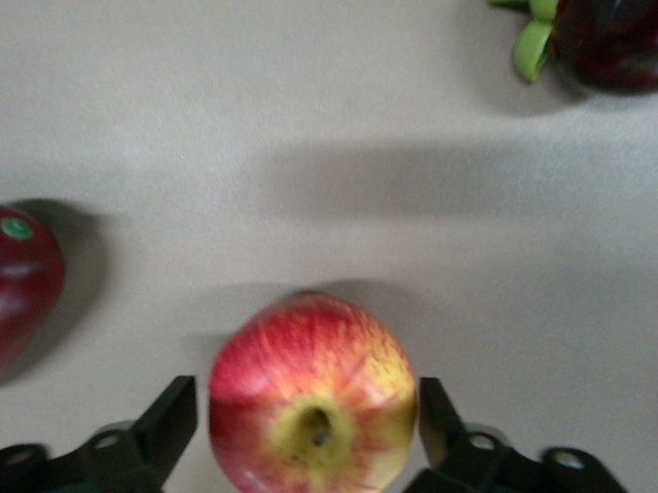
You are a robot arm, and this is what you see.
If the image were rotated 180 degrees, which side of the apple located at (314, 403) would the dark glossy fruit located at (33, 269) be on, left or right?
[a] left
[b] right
b
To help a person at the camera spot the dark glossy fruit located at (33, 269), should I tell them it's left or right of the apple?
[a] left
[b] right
a
